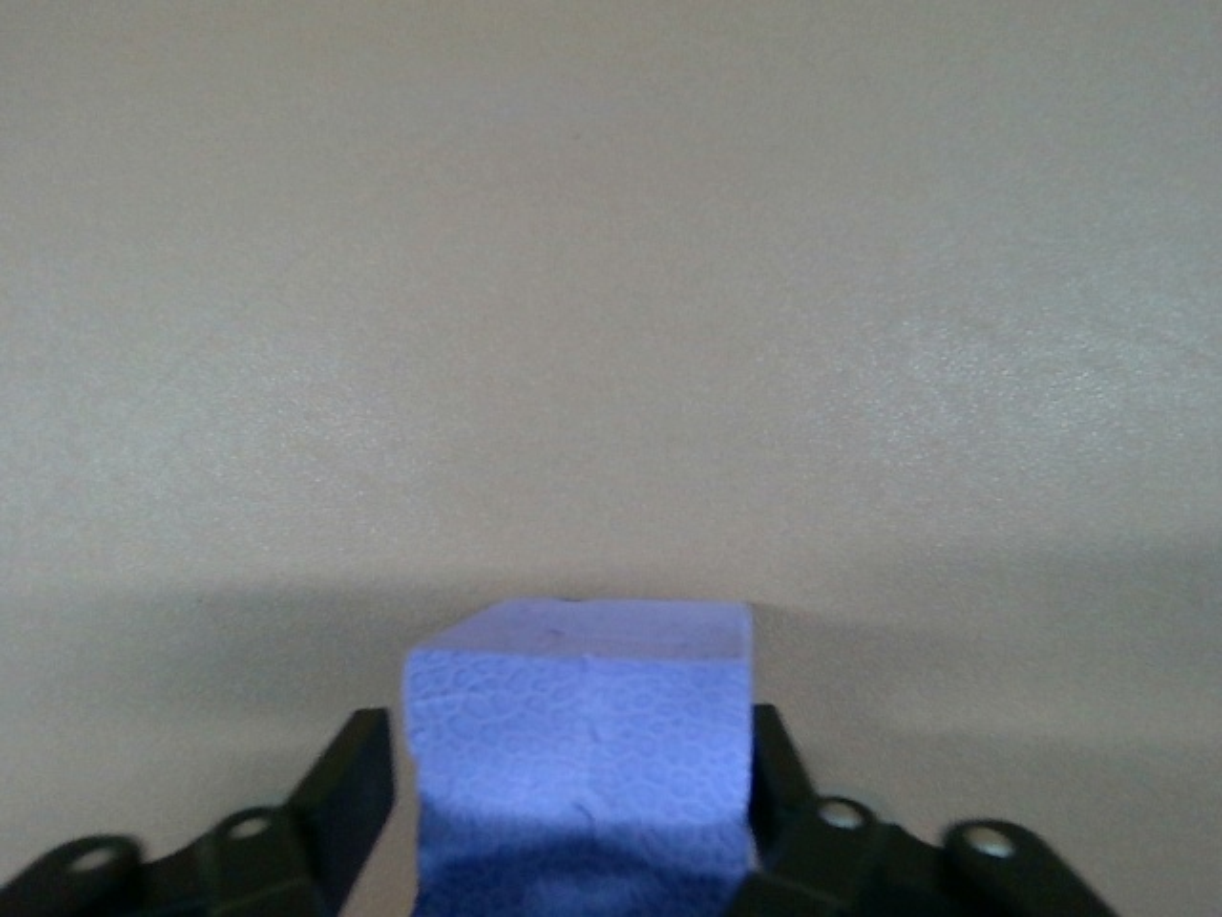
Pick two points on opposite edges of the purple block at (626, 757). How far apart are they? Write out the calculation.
Real span: about 5.7 cm
Edges: (415, 757), (749, 757)
Span in pixels = 749 - 415 = 334 px
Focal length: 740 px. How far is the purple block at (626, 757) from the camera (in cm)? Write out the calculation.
Depth = focal length * real span / span in pixels = 740 * 5.7 / 334 = 12.6 cm
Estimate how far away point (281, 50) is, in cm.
20.1
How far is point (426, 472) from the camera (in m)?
0.19
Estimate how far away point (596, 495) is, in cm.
18.4
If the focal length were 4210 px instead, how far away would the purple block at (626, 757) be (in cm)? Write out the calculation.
Depth = focal length * real span / span in pixels = 4210 * 5.7 / 334 = 71.8 cm
